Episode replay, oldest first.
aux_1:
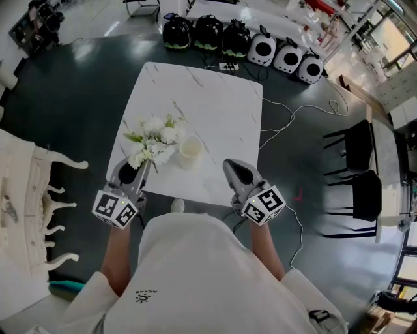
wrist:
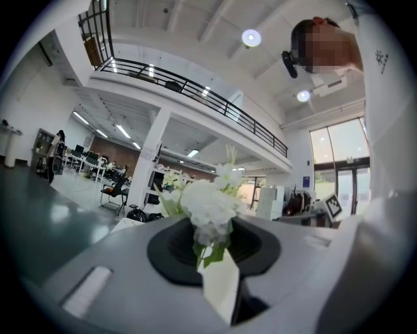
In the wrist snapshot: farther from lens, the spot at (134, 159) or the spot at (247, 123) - The spot at (134, 159)
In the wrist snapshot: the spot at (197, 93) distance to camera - 2.59 meters
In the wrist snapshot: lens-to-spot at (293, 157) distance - 3.87 meters
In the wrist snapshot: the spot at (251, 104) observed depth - 3.65 meters
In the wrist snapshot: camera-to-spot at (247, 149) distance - 2.81 meters
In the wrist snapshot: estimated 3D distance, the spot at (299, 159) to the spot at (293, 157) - 0.28 meters
